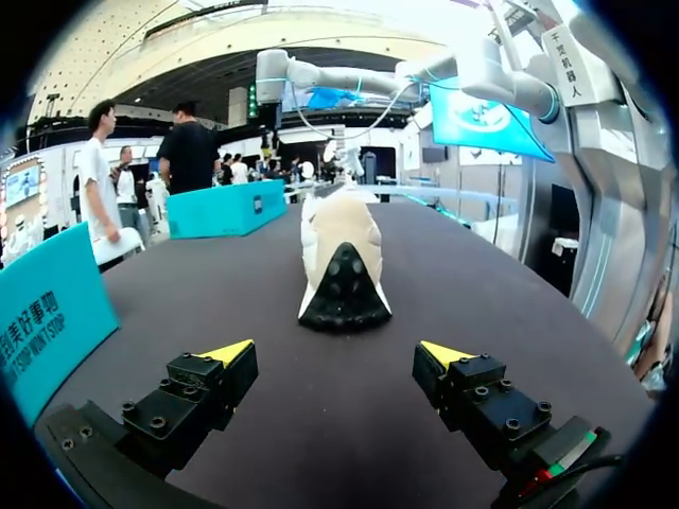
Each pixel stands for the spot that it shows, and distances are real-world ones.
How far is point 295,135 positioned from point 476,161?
5491 millimetres

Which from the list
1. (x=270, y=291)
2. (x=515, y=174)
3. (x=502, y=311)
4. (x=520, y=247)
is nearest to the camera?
(x=502, y=311)

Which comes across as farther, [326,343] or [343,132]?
[343,132]

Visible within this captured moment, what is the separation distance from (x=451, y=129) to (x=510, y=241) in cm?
110.5

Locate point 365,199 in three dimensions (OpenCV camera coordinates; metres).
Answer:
(0.208, -0.447, 1.629)

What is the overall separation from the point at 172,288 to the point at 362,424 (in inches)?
12.90

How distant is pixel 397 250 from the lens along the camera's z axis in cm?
42.5

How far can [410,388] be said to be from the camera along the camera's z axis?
0.14 metres

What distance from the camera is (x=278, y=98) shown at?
1.869 ft

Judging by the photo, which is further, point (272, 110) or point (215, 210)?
point (272, 110)

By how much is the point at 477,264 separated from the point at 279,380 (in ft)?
1.22

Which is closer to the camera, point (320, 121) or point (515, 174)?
point (515, 174)

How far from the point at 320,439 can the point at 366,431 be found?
0.03m

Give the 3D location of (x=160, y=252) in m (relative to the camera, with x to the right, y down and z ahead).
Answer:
(-0.465, -0.018, 0.457)

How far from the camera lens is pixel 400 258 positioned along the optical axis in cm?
38.8

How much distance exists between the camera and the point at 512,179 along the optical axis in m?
2.46

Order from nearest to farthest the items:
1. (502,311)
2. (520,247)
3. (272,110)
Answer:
(502,311)
(272,110)
(520,247)

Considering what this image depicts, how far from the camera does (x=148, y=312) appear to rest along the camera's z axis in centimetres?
21.8

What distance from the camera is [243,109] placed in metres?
5.79

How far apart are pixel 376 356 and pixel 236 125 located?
26.898ft

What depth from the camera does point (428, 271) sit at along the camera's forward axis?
33.2cm

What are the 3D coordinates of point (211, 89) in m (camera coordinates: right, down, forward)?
(-3.920, -5.304, 4.637)

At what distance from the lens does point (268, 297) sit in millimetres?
270
